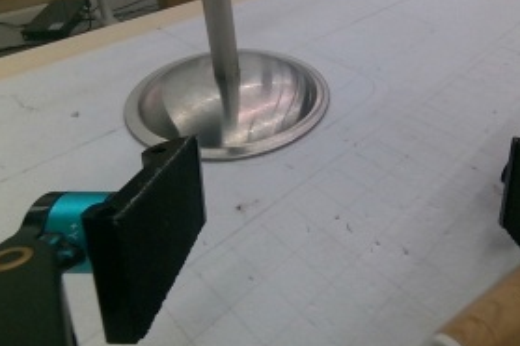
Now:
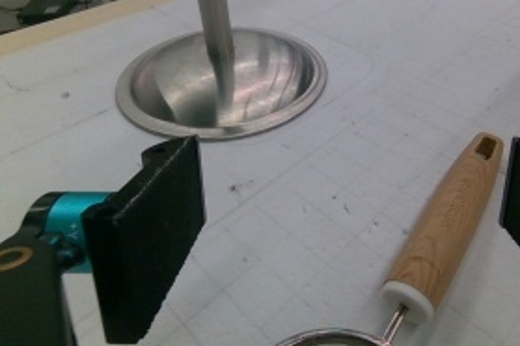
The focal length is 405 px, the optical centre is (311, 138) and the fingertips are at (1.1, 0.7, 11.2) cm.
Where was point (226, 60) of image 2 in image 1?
[232, 81]
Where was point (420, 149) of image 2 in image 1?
[420, 170]
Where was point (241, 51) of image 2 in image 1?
[246, 73]
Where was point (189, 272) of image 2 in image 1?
[196, 290]
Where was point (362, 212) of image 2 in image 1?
[364, 232]
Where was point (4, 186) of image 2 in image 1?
[16, 204]
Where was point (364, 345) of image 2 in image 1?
out of view
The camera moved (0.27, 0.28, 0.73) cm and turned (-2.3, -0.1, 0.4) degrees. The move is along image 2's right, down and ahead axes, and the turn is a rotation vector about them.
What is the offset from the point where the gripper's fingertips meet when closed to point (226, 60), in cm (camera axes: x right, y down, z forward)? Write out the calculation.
In image 1: (232, 81)
Lens distortion: small
Without the rotation = (232, 81) rotated by (2.3, 0.1, -0.4) degrees = (232, 65)
Parallax in x = 232 − 226 = 6 px, too small to triangulate
Depth ≈ 28.1 cm
Right of the camera = (x − centre x) × depth / focal length = (226 − 311) × 28.1 / 405 = -5.9 cm
Down from the camera = (y − centre y) × depth / focal length = (60 − 138) × 28.1 / 405 = -5.4 cm
Offset = (right, down, depth) − fingertips = (-5.9, -5.4, 28.1) − (1.1, 0.7, 11.2) = (-7.0, -6.1, 16.9) cm
Between the fingers? no
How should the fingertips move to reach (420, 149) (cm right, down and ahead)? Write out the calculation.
In image 1: (420, 170)
Lens distortion: small
Without the rotation = (420, 170) rotated by (2.3, 0.1, -0.4) degrees = (421, 153)
Parallax in y = 153 − 149 = 4 px, too small to triangulate
Depth ≈ 23.8 cm
Right of the camera = (x − centre x) × depth / focal length = (420 − 311) × 23.8 / 405 = 6.4 cm
Down from the camera = (y − centre y) × depth / focal length = (149 − 138) × 23.8 / 405 = 0.6 cm
Offset = (right, down, depth) − fingertips = (6.4, 0.6, 23.8) − (1.1, 0.7, 11.2) = (5.3, -0.1, 12.6) cm
Between the fingers? no
